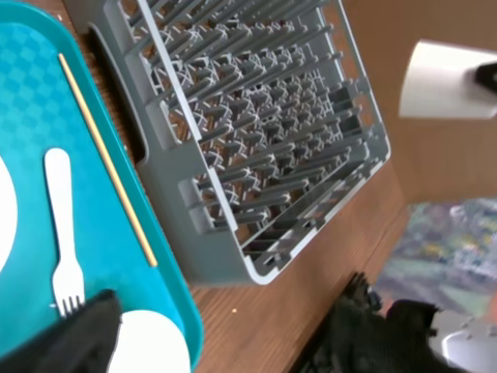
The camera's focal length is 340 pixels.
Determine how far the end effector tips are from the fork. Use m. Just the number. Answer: 0.254
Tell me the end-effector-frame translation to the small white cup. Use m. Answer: right: 0.206, up: 0.013, forward: 0.259
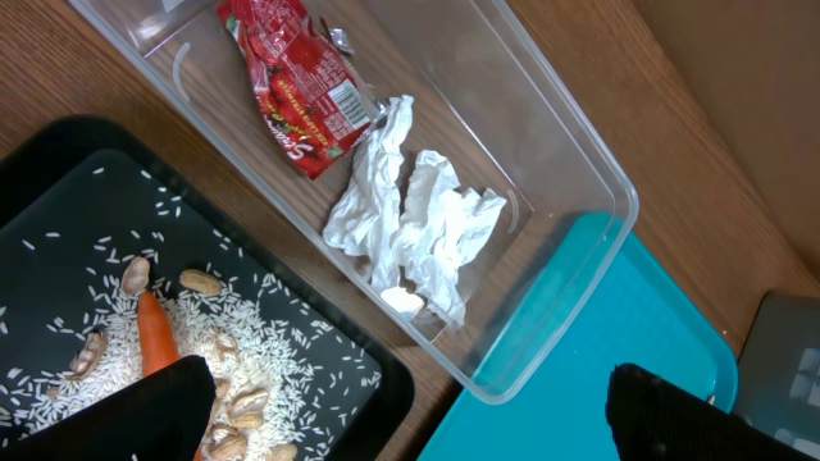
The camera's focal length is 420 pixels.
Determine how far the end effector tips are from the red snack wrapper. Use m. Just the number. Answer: 0.241
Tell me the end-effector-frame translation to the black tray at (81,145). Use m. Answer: left: 0.198, up: 0.010, forward: 0.174
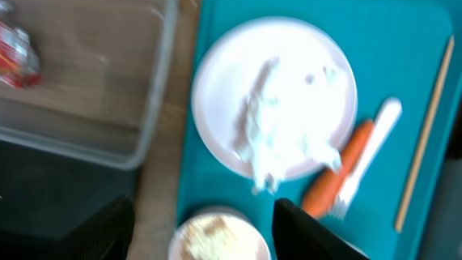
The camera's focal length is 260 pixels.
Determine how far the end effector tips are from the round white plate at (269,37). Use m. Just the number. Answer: 0.254
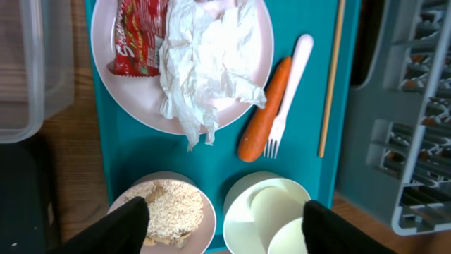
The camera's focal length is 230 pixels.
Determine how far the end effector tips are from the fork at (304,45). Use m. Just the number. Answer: 0.242
